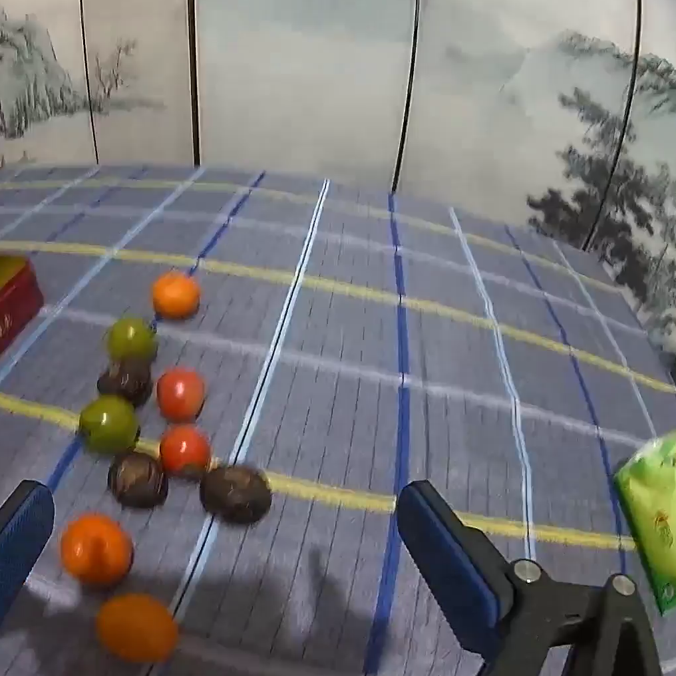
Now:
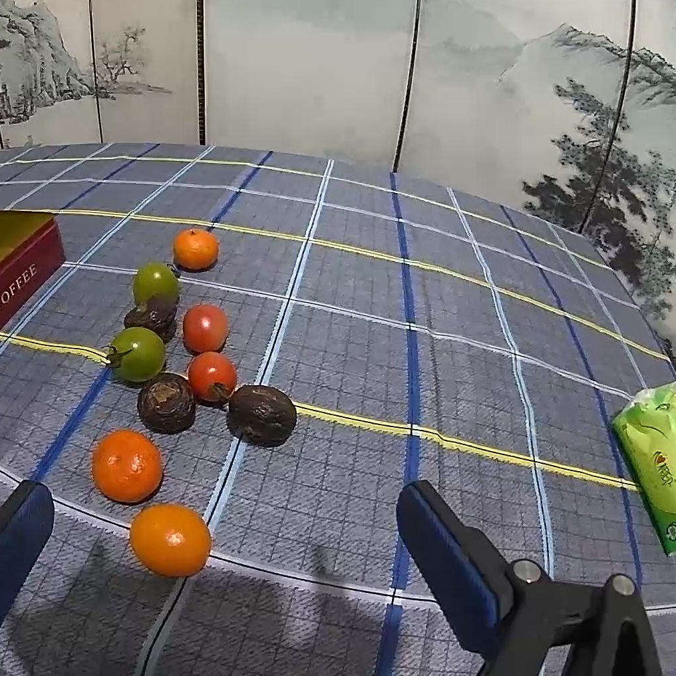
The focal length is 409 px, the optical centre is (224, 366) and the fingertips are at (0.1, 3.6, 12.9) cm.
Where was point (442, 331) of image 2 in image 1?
[437, 381]
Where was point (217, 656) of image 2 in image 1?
out of view
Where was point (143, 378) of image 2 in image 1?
[114, 452]
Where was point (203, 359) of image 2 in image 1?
[175, 433]
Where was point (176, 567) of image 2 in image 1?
[141, 654]
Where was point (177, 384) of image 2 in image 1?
[147, 463]
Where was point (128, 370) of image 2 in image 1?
[97, 444]
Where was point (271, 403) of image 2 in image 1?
[244, 488]
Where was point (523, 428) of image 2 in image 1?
[518, 492]
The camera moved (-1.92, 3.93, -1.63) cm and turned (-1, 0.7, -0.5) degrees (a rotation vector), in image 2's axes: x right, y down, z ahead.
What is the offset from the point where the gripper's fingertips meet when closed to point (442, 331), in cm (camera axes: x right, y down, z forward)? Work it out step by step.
Match in image 1: (437, 381)
Lens distortion: too large to triangulate
Depth ~ 30.9 cm
Right of the camera ~ 18.4 cm
Down from the camera ~ -3.0 cm
Offset = (right, down, depth) - fingertips = (18.4, -3.0, 30.9) - (0.1, 3.6, 12.9) = (18.3, -6.6, 18.0) cm
Between the fingers? no
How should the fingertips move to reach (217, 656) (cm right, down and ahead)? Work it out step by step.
Match in image 1: out of view, so can't triangulate
Depth ~ 15.1 cm
Right of the camera ~ -0.3 cm
Down from the camera ~ 13.1 cm
Offset = (right, down, depth) - fingertips = (-0.3, 13.1, 15.1) - (0.1, 3.6, 12.9) = (-0.4, 9.5, 2.2) cm
Between the fingers? no
